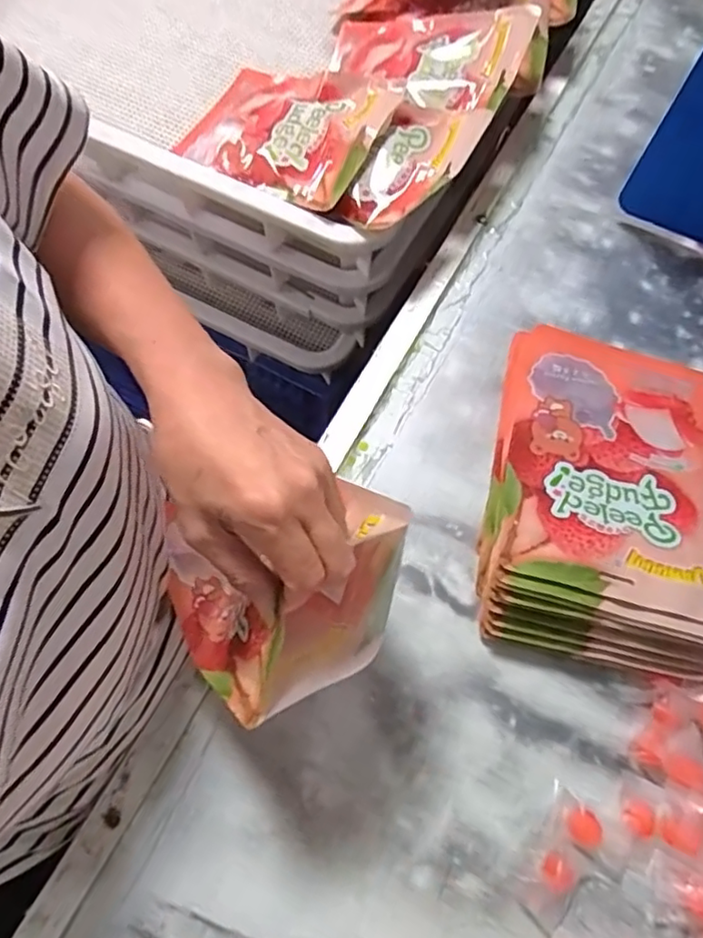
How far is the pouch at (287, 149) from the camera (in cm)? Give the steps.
Opposite edges: (173, 148), (401, 92)
Actual size ≈ 22.8 cm
Size in the image = √((401 - 173)² + (148 - 92)²) = 235 px
Focal length ≈ 610 px
Depth = focal length × actual size / size in the image = 610 × 22.8 / 235 = 59.2 cm
